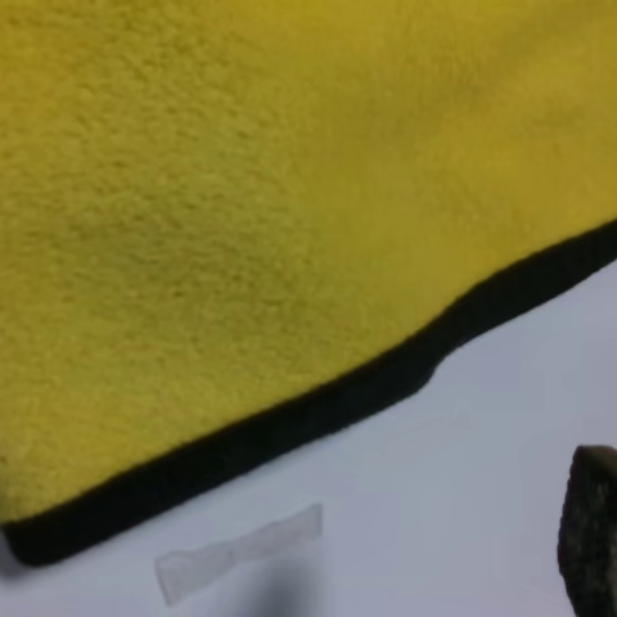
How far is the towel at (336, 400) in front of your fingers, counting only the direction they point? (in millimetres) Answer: 30 millimetres.
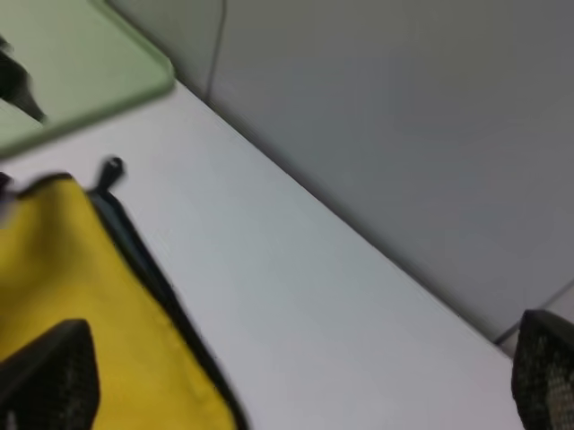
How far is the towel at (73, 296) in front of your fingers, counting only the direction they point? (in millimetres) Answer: 224 millimetres.
